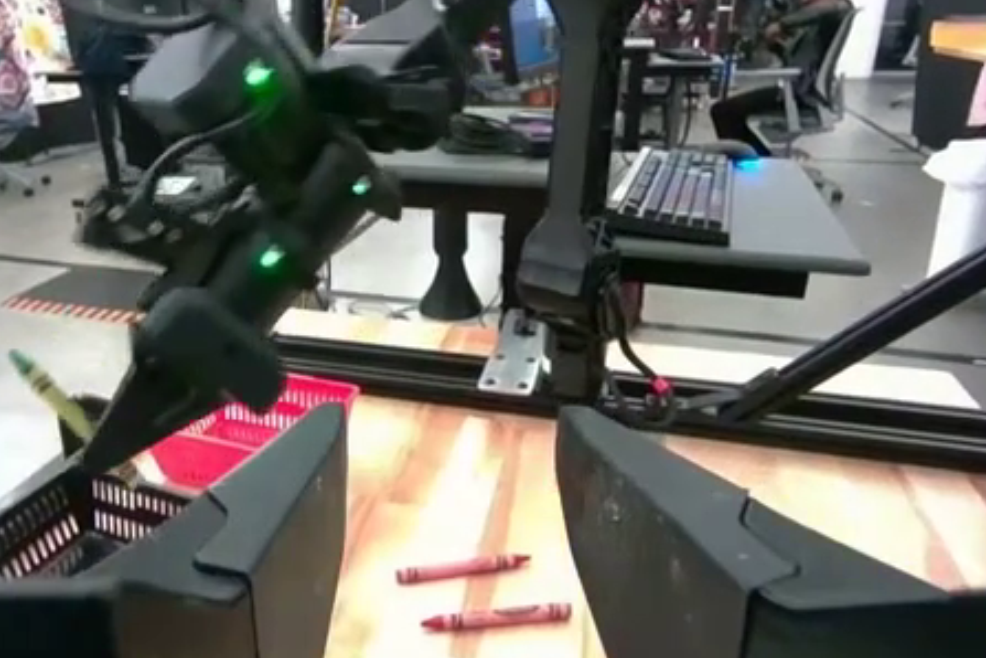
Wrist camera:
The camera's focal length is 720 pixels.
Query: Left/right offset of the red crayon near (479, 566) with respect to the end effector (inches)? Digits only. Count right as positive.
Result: 1.9
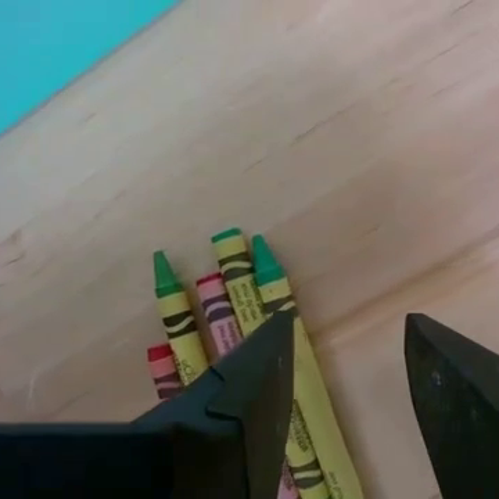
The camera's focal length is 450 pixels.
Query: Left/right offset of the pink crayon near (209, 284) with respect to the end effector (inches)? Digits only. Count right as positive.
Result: -1.5
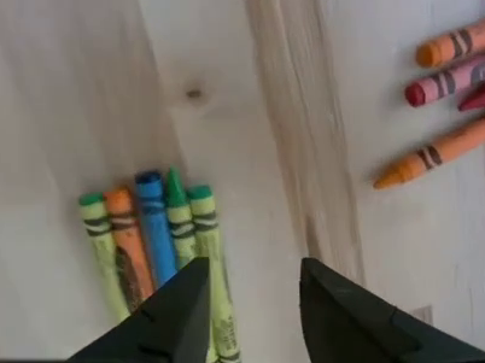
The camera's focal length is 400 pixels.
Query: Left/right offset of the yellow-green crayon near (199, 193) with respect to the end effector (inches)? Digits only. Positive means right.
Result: -0.8
